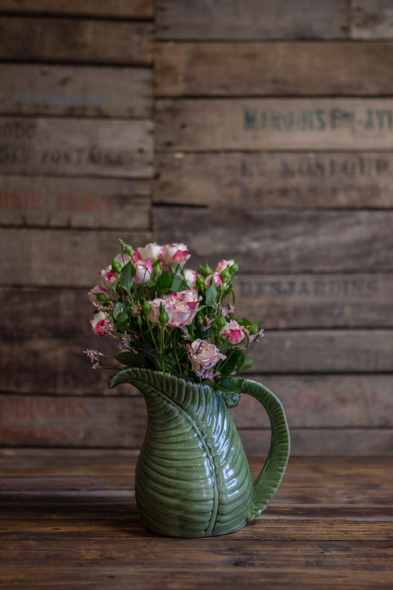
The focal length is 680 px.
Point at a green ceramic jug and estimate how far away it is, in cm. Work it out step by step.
Pixel: (200, 456)
Edge pixels: (162, 373), (233, 530)
Apparent size = √((233 − 162)² + (530 − 373)²) = 172 px
True size ≈ 21.7 cm
Distance from the camera = focal length × true size ÷ apparent size = 680 × 21.7 ÷ 172 = 85.8 cm
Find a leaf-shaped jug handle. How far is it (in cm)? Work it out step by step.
Pixel: (274, 452)
Edge pixels: (258, 516), (270, 391)
Apparent size = √((270 − 258)² + (516 − 391)²) = 126 px
True size ≈ 16.8 cm
Distance from the camera = focal length × true size ÷ apparent size = 680 × 16.8 ÷ 126 = 90.7 cm
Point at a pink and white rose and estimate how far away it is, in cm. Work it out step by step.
Pixel: (174, 309)
Edge pixels: (148, 312), (196, 307)
Apparent size = √((196 − 148)² + (312 − 307)²) = 48 px
True size ≈ 5.9 cm
Distance from the camera = focal length × true size ÷ apparent size = 680 × 5.9 ÷ 48 = 83.6 cm
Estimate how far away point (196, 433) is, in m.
0.852
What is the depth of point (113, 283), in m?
0.868
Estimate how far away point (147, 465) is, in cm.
86.5
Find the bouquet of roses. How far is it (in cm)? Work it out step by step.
Pixel: (173, 316)
Edge pixels: (101, 275), (253, 360)
Apparent size = √((253 − 101)² + (360 − 275)²) = 174 px
True size ≈ 22.1 cm
Distance from the camera = focal length × true size ÷ apparent size = 680 × 22.1 ÷ 174 = 86.4 cm
